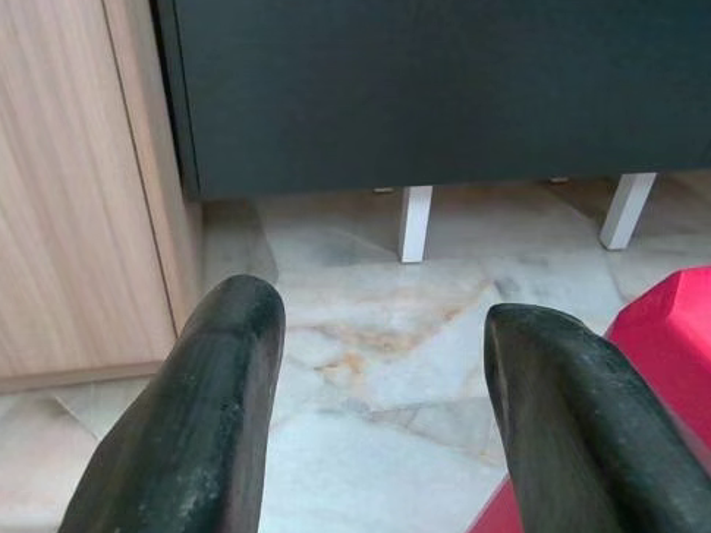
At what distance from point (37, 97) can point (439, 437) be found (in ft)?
1.967

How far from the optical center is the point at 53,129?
53.5 cm

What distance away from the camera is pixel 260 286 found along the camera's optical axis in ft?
0.316

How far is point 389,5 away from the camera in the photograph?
69.2 centimetres

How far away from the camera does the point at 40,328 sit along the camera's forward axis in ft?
2.218

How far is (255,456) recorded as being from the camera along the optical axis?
0.244 ft

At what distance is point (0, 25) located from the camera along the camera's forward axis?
47.4cm

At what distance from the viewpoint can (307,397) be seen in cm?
82.6

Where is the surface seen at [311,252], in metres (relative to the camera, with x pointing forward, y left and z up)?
(1.081, 0.079, 0.025)

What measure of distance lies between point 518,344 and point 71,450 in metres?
0.782

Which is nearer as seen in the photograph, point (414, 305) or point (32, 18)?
point (32, 18)

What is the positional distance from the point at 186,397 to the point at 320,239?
1053 mm

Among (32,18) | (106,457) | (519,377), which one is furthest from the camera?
(32,18)

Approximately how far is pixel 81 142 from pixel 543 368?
22.02 inches

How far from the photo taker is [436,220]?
1.176 m

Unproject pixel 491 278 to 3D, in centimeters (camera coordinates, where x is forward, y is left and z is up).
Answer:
(105.3, -23.8, -2.2)

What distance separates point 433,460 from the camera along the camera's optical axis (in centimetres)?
75.9

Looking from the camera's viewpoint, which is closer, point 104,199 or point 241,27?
point 104,199

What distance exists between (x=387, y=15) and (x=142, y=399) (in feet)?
2.316

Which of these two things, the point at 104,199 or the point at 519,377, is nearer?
the point at 519,377

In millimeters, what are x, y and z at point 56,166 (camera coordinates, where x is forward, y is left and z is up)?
(558, 281, 94)

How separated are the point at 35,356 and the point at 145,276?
0.603 ft

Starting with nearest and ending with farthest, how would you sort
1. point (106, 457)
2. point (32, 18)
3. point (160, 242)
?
1. point (106, 457)
2. point (32, 18)
3. point (160, 242)
